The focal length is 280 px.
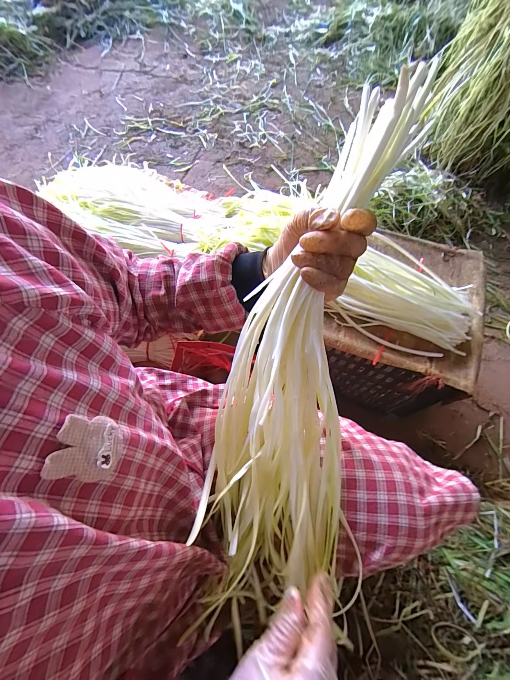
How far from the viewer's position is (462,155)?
109.8 centimetres

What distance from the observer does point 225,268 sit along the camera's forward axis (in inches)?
12.73

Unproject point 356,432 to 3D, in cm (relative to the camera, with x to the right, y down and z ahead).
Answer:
(13.1, 11.9, 36.3)

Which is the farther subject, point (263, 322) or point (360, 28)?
point (360, 28)

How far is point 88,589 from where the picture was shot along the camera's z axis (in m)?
0.18

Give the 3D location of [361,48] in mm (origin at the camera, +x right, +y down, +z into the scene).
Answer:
(608, -1666, 1615)

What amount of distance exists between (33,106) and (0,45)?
1.506ft

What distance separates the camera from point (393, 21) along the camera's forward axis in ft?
5.13

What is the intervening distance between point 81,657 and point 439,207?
134.2 cm

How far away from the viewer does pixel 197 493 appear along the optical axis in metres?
0.32

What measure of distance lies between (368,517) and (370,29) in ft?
7.90

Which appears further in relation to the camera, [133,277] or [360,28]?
[360,28]

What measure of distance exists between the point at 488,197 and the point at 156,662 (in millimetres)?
1624

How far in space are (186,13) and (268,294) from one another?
94.29 inches

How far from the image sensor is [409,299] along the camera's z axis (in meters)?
0.53

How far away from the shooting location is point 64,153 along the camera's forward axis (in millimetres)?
1199

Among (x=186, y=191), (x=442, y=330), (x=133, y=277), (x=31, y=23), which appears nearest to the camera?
(x=133, y=277)

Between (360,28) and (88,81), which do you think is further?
(360,28)

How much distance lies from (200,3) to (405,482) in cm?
268.7

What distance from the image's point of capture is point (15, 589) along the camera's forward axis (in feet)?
0.48

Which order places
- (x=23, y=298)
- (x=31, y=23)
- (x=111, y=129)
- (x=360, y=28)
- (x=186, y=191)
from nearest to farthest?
(x=23, y=298) < (x=186, y=191) < (x=111, y=129) < (x=31, y=23) < (x=360, y=28)

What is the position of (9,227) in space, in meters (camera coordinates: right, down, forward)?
(-0.159, -0.073, 0.183)

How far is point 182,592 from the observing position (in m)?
0.30
